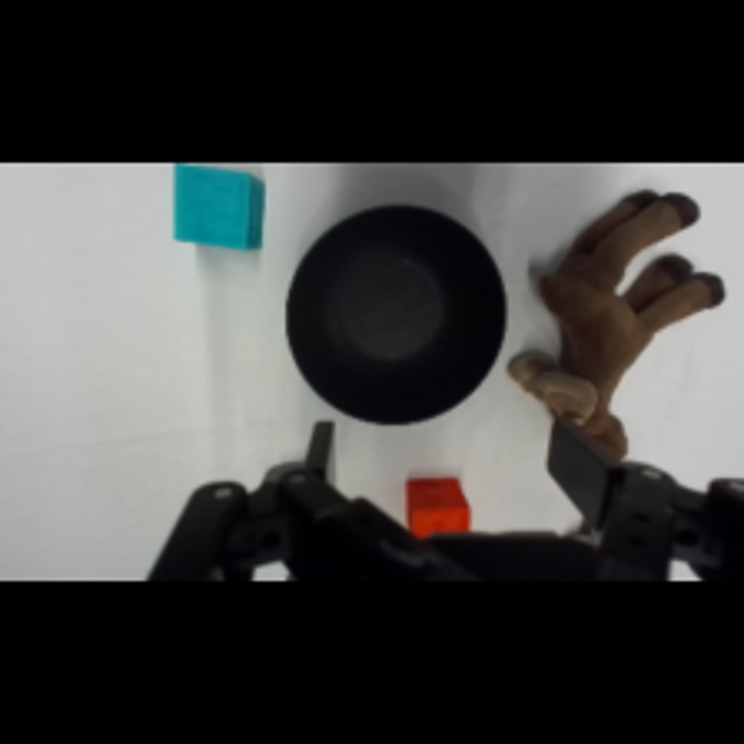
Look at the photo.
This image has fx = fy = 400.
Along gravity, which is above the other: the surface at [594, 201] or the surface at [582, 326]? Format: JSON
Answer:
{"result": "surface at [582, 326]"}
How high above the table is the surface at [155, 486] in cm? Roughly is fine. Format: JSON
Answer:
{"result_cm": 0}
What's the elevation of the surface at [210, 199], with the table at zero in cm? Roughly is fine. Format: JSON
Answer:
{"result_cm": 4}
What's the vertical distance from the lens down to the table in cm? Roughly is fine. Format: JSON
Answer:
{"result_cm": 39}
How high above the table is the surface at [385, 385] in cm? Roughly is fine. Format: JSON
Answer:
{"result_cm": 2}
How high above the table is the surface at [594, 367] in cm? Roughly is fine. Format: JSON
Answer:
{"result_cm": 5}
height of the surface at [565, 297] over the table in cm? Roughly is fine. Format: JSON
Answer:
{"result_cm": 5}
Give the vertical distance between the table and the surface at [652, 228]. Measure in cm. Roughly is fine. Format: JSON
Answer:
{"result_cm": 5}
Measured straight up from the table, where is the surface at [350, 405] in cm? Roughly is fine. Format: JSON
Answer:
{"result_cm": 6}
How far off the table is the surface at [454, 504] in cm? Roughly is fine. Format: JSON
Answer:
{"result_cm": 5}
